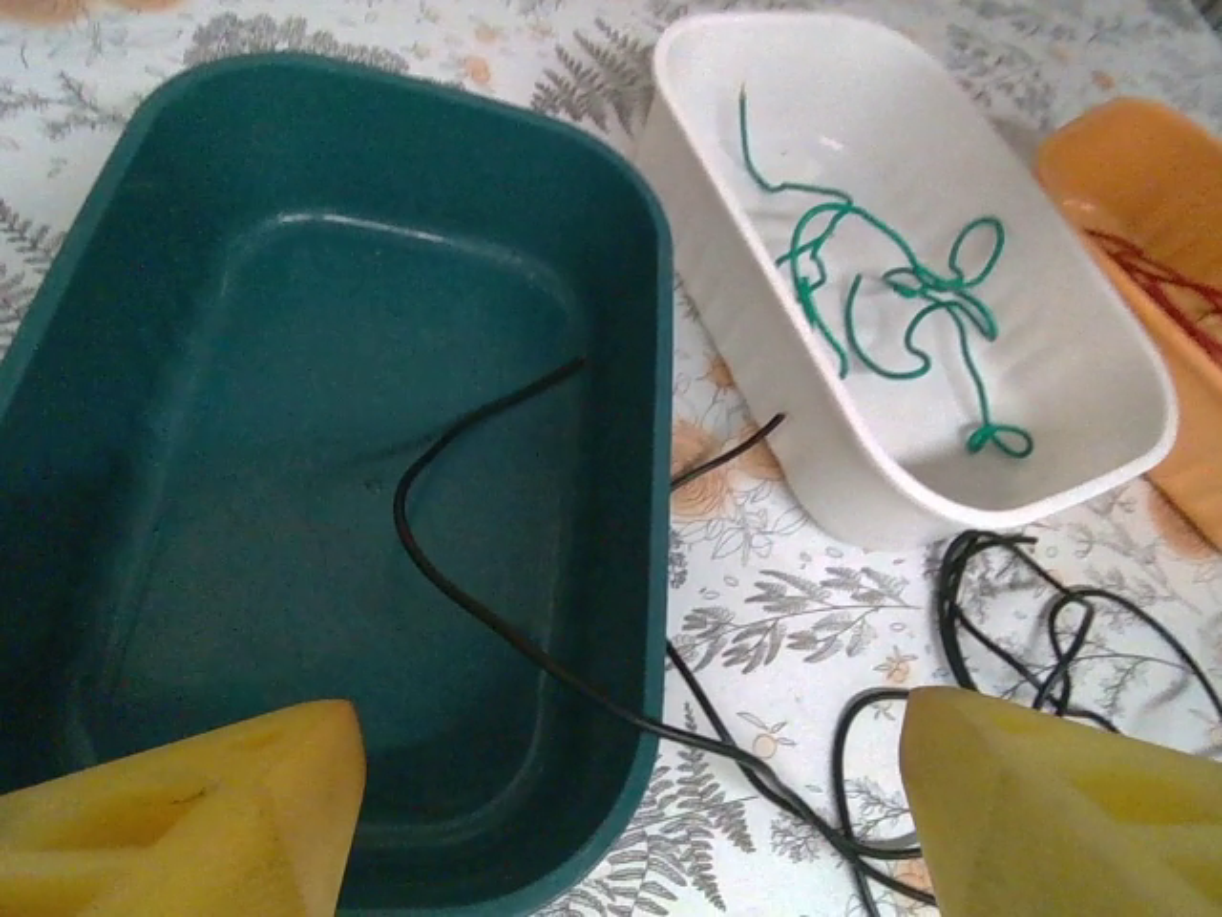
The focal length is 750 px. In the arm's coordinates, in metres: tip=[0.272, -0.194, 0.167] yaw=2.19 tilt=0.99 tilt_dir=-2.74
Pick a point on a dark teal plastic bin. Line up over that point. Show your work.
Dark teal plastic bin: at (115, 287)
Where the gripper would land: (478, 811)
Error right in the picture ≈ -0.116 m
Error up in the picture ≈ 0.127 m
Picture right, in the arm's axes = (cos(yaw), sin(yaw)) = (cos(2.19), sin(2.19)) = (-0.580, 0.814)
Picture up, in the arm's axes = (-sin(yaw), cos(yaw)) = (-0.814, -0.580)
Move = error right · picture right + error up · picture up = -0.116 · (-0.580, 0.814) + 0.127 · (-0.814, -0.580) = (-0.036, -0.168) m
Goal = tip + move = (0.272, -0.194) + (-0.036, -0.168) = (0.236, -0.362) m
Length of the move = √((-0.036)² + (-0.168)²) = 0.172 m
Lined up to begin with (within 0.02 m)? 0.172 ≥ 0.02, so no
